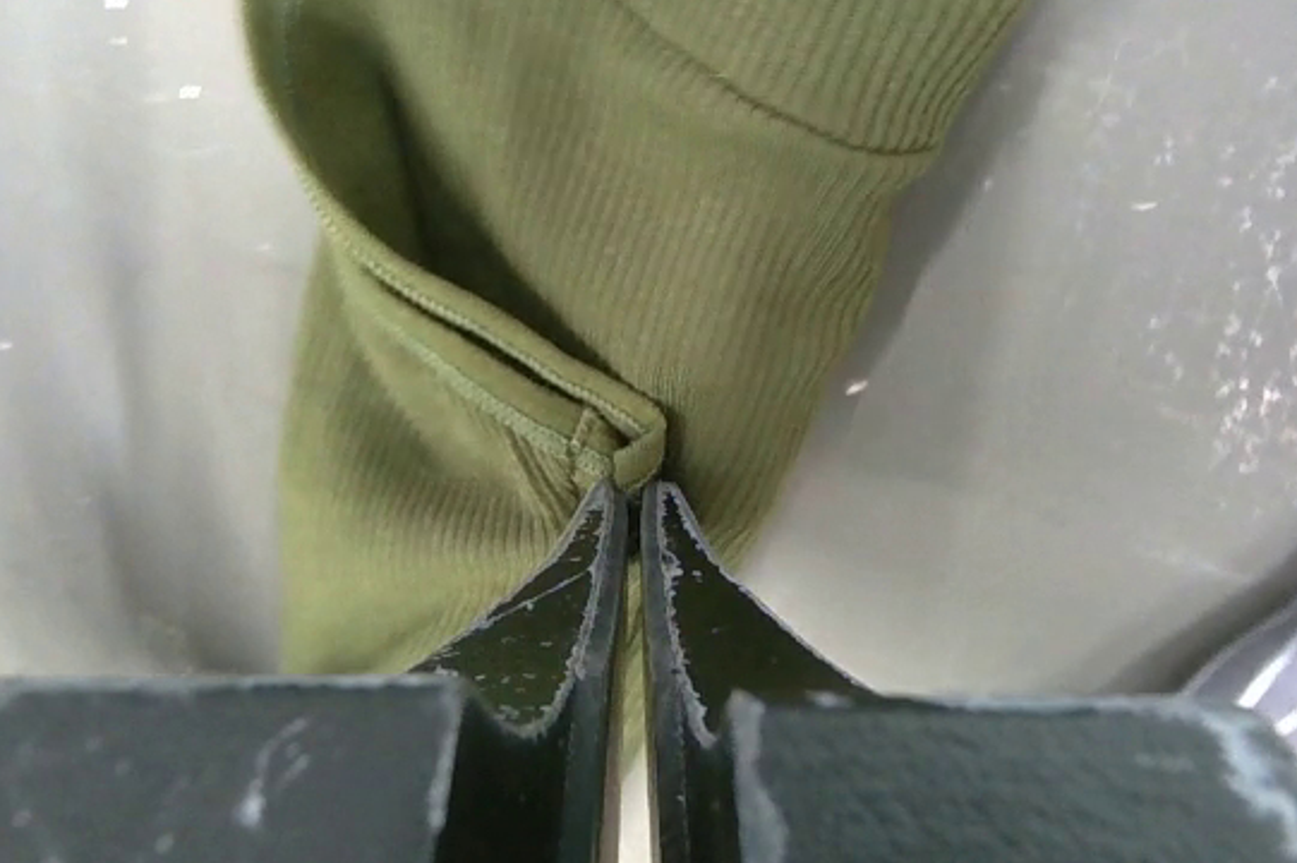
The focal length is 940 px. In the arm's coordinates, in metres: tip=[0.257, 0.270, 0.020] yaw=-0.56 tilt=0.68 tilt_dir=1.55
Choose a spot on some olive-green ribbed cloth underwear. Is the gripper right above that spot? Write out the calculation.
Olive-green ribbed cloth underwear: pixel (610, 101)
Spot straight below the gripper: (664, 475)
Error right in the image ≈ -0.001 m
Error up in the image ≈ 0.061 m
Image right, in the arm's axes = (cos(yaw), sin(yaw)) = (cos(-0.56), sin(-0.56)) = (0.847, -0.531)
Image up, in the arm's axes = (-sin(yaw), cos(yaw)) = (0.531, 0.847)
Move = error right × image right + error up × image up = -0.001 × (0.847, -0.531) + 0.061 × (0.531, 0.847) = (0.032, 0.052) m
Target = tip + move = (0.257, 0.270) + (0.032, 0.052) = (0.289, 0.322) m
Distance to move = √(0.032² + 0.052²) = 0.061 m
Lined up (within 0.02 m)? 0.061 ≥ 0.02, so no
